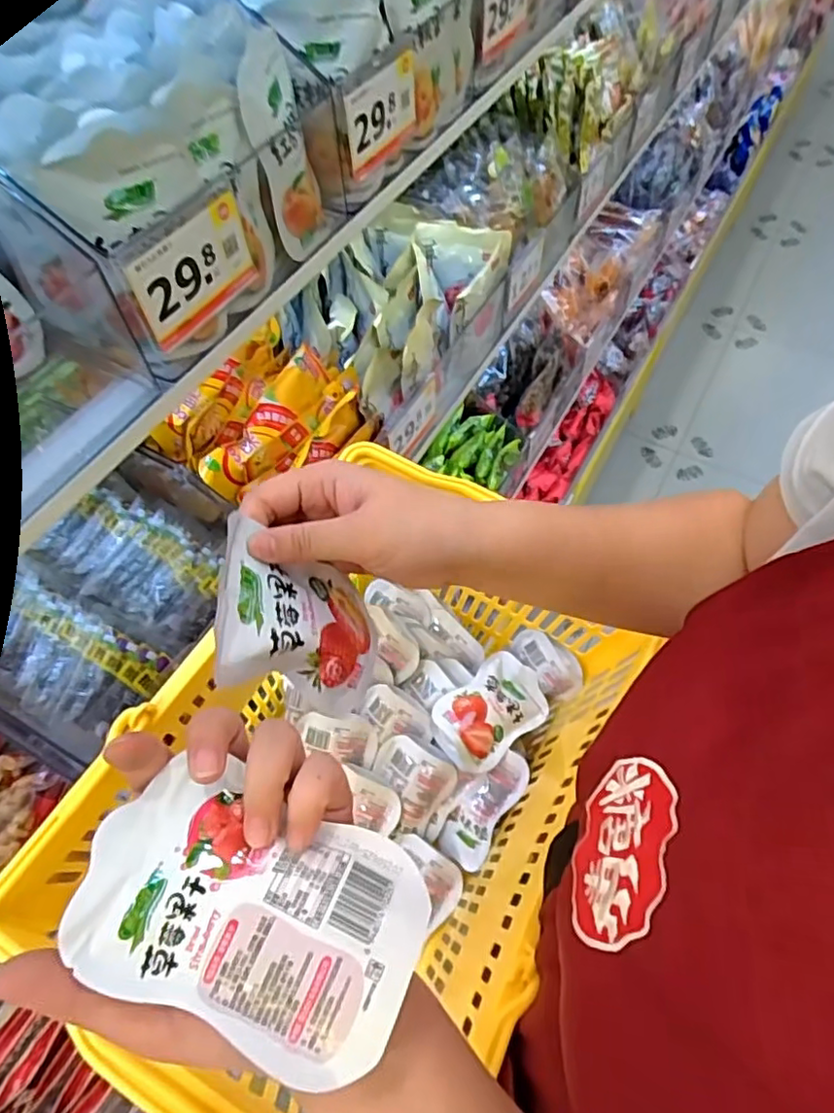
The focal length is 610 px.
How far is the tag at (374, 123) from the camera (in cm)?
47.1
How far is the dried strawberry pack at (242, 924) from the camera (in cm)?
23.3
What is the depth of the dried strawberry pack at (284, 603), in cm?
32.5
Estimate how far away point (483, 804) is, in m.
0.581
